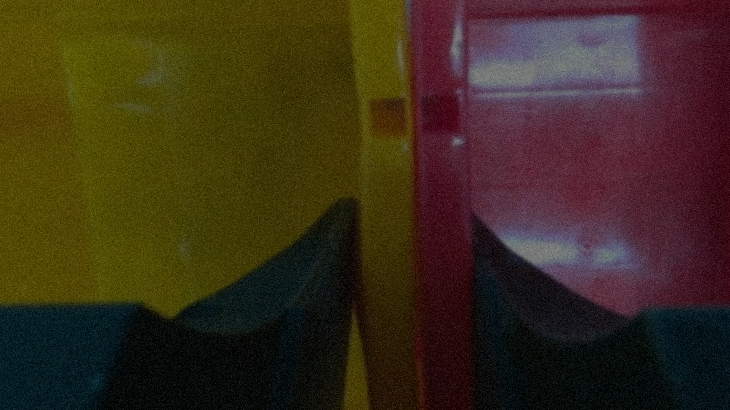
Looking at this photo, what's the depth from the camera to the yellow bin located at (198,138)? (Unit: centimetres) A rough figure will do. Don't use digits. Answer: Seventeen centimetres.
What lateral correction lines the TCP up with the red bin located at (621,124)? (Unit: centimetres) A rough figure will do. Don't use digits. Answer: Right: seven centimetres.
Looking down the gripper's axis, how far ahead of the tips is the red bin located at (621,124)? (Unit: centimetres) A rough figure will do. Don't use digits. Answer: Four centimetres.
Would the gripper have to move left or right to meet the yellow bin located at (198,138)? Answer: Left.
